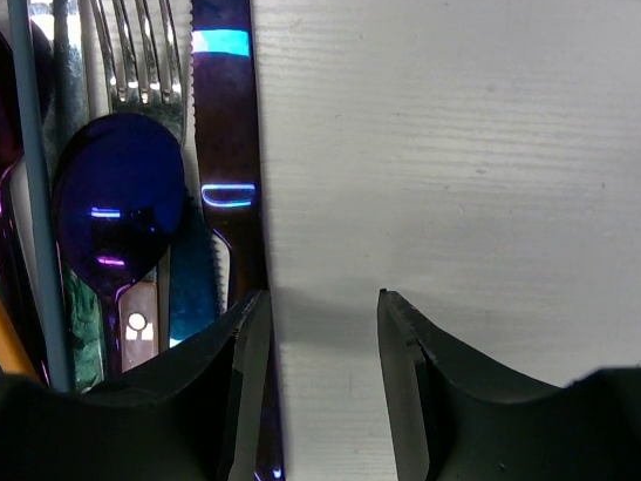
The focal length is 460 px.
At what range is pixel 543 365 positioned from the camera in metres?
0.16

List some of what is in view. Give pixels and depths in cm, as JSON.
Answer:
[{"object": "blue spoon", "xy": [120, 209], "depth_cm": 13.7}, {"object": "blue-purple knife", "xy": [224, 133], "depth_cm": 14.4}]

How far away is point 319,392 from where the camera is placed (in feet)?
0.54

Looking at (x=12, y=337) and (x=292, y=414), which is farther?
(x=292, y=414)

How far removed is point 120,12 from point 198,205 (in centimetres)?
6.3

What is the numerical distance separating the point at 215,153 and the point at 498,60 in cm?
9.2

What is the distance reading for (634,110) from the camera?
0.14 metres

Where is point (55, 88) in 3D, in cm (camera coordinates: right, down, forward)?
(-8.2, -4.7, 14.1)

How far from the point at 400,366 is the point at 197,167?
87 millimetres

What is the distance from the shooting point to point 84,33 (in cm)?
13.9

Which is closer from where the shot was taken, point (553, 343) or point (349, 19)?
point (349, 19)

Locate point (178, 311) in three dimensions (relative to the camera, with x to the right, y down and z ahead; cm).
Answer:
(-4.7, 2.4, 15.4)

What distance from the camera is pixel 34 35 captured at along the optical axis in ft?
0.45

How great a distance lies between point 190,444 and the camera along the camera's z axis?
71 millimetres

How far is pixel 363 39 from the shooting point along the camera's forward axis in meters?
0.14

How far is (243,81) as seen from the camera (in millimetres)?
141

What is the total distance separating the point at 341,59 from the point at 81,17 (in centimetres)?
8.0

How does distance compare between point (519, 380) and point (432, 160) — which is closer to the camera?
point (519, 380)
